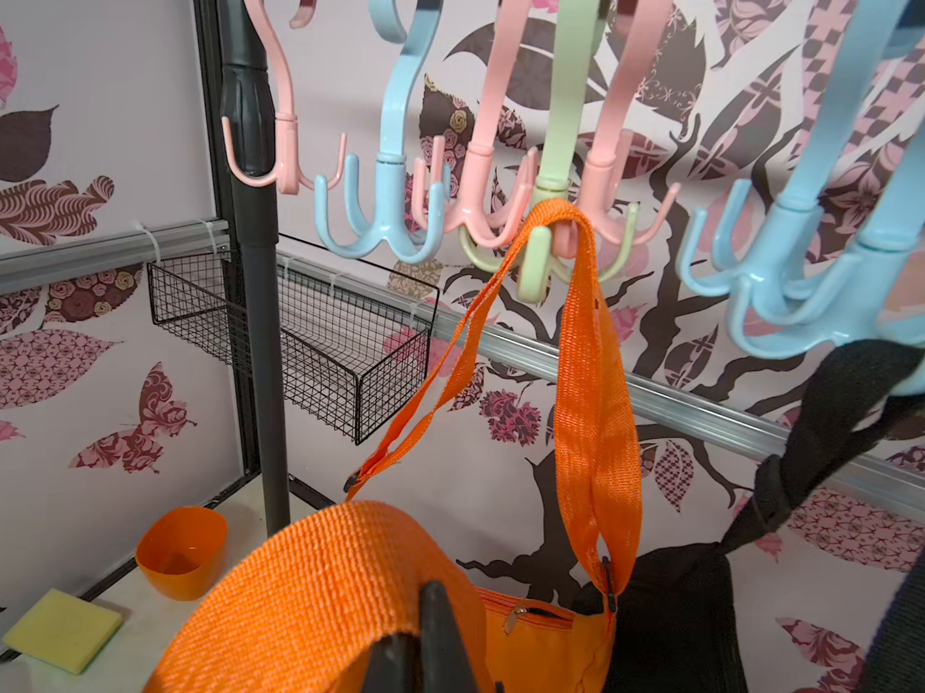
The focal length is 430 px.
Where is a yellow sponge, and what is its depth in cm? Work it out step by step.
Position in the image: (66, 627)
Edge pixels: (24, 614), (102, 646)
Size in the image = √((102 − 24)² + (646 − 614)²) = 84 px
Real size ≈ 11.6 cm
Depth = focal length × real size ÷ size in the image = 430 × 11.6 ÷ 84 = 59.4 cm
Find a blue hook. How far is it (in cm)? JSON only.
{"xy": [427, 245], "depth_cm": 21.5}
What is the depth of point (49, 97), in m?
0.448
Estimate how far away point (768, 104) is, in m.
0.339
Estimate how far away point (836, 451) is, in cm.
15.6
